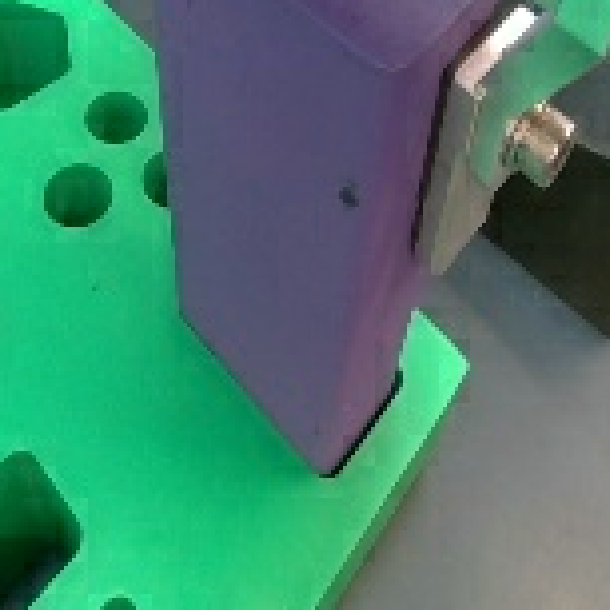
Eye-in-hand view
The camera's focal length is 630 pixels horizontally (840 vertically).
Which is at less depth: the spot at pixel (305,344) or the spot at pixel (21,388)? Answer in a sentence.
Weighing the spot at pixel (305,344) against the spot at pixel (21,388) for camera distance, the nearer is the spot at pixel (305,344).
Which is at less depth: the spot at pixel (580,468) or the spot at pixel (117,253)? Answer in a sentence.
Weighing the spot at pixel (580,468) against the spot at pixel (117,253) for camera distance, the nearer is the spot at pixel (117,253).
What's the z-distance of the spot at pixel (53,560) from the camera? A rough figure will do. Answer in a sentence.
The distance between the lens and the spot at pixel (53,560) is 18 cm.
Estimate the distance from the camera to the spot at pixel (73,289). A rough figure will do. Answer in a sentence.
The depth of the spot at pixel (73,289) is 19 cm.
How far does the camera sit from the spot at pixel (53,364)? A rough figure will do. Answer in a sentence.
The picture puts the spot at pixel (53,364) at a depth of 18 cm.
Please compute the straight-line distance between the spot at pixel (53,560) and the spot at pixel (53,364). A rough figure will do. Answer in a sentence.
As the crow flies, the spot at pixel (53,560) to the spot at pixel (53,364) is 4 cm.
What's the distance between the spot at pixel (21,388) and the spot at pixel (117,253)? A rough figure will do. Answer in a sentence.
The spot at pixel (21,388) and the spot at pixel (117,253) are 4 cm apart.
